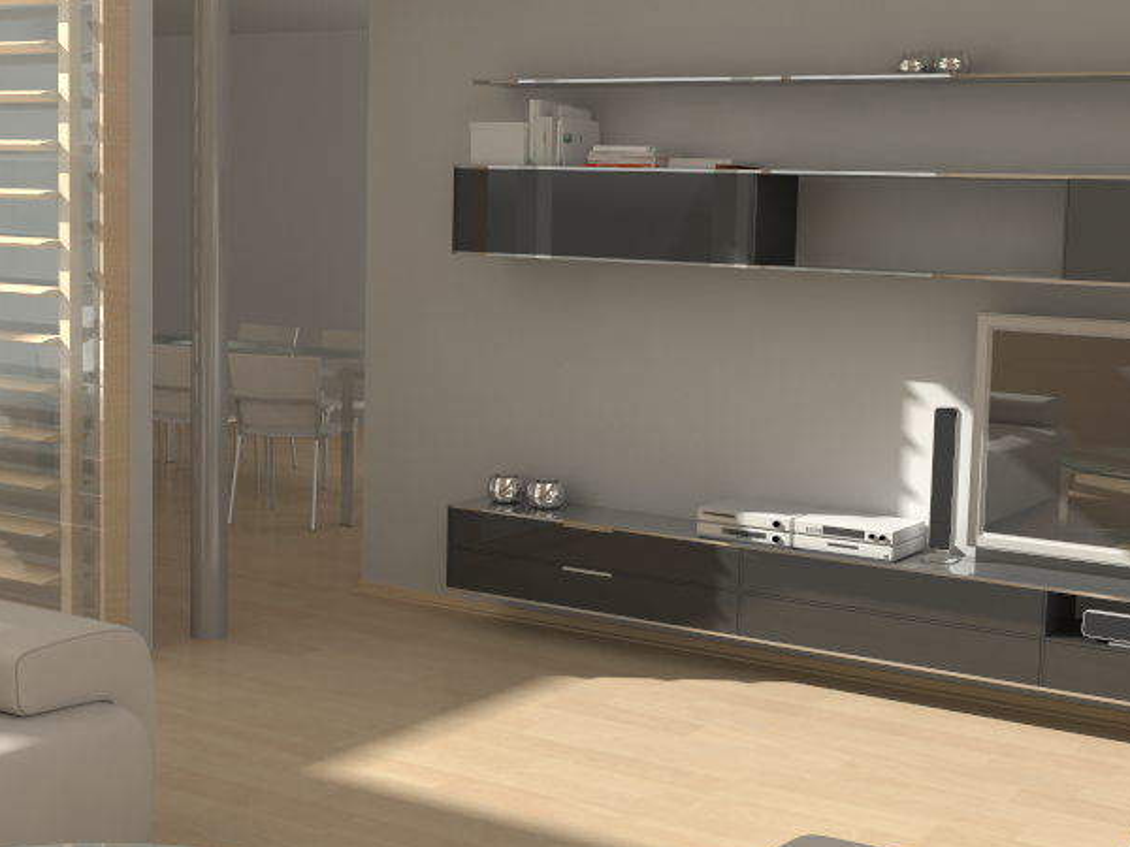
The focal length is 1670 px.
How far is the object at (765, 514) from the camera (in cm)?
551.5
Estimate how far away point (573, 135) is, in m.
5.76
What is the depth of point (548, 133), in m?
5.81
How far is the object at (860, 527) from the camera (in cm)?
534.4
